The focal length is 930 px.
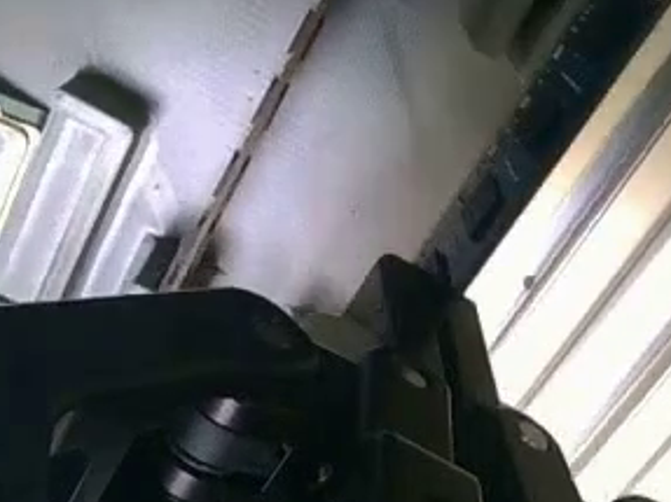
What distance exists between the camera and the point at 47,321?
9.8cm

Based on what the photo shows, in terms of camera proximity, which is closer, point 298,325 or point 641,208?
point 298,325

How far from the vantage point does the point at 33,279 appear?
8.35 inches

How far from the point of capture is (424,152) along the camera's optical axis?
20.1 centimetres

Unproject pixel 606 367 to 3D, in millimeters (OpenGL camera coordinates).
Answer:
(69, -30, -229)

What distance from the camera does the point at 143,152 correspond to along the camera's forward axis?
0.205 m

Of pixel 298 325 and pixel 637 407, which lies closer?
pixel 298 325

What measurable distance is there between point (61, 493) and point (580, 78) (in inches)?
3.83

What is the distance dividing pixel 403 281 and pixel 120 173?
0.272 feet

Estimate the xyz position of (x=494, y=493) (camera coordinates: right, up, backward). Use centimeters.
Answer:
(1.9, -2.9, -10.7)

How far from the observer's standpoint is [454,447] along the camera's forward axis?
4.51 inches

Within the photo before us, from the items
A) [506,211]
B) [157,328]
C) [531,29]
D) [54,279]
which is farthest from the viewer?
[54,279]

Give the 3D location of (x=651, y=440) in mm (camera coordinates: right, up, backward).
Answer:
(83, -50, -235)

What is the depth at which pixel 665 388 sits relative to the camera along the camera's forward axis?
22.9 centimetres

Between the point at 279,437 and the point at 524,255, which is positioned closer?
the point at 279,437

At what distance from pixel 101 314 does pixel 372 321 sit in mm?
50

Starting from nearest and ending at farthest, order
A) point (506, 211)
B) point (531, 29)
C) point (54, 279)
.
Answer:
point (506, 211)
point (531, 29)
point (54, 279)

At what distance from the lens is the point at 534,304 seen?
8.79 inches

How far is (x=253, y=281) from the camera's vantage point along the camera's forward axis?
0.705 ft

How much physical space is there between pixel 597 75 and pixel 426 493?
7.8 cm

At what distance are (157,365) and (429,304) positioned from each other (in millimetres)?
56

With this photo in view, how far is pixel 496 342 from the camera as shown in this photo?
0.228m

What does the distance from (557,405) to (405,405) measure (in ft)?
0.443
